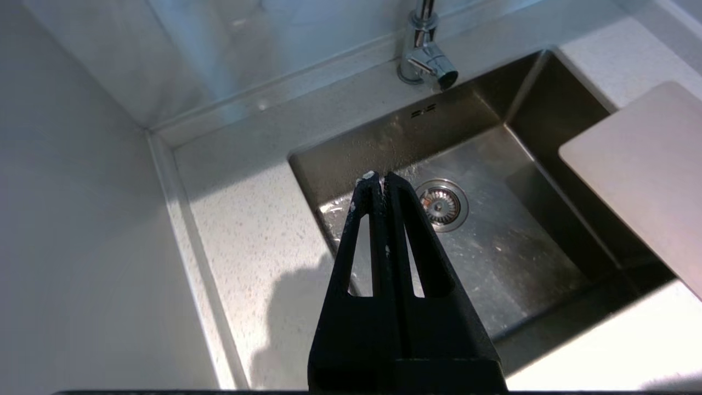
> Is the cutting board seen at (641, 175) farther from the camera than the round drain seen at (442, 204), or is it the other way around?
the round drain
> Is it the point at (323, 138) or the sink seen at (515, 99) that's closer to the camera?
the point at (323, 138)
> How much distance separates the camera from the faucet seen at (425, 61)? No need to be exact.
0.56 metres
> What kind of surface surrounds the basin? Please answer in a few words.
A light speckled countertop
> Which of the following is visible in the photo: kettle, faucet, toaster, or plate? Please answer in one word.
Faucet
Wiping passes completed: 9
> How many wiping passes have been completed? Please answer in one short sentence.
9 wiping passes have been completed.
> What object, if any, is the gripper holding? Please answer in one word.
Nothing
